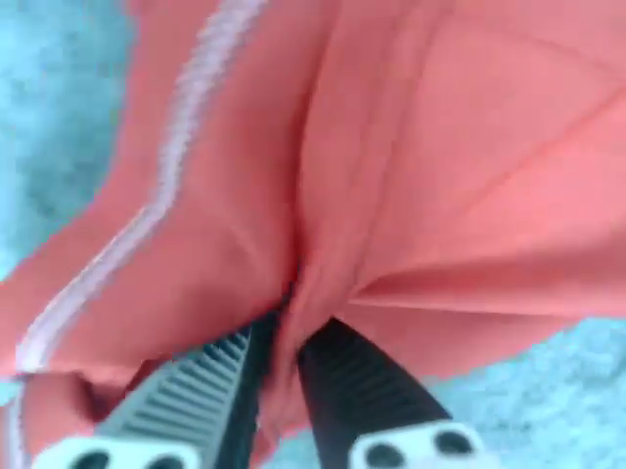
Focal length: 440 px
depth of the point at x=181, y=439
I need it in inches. 3.1
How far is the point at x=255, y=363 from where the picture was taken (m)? 0.107
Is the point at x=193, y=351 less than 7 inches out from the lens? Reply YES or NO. YES
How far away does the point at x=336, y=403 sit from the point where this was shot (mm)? 88
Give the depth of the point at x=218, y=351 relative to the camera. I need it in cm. 10.2
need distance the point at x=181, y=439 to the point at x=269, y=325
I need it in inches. 1.8
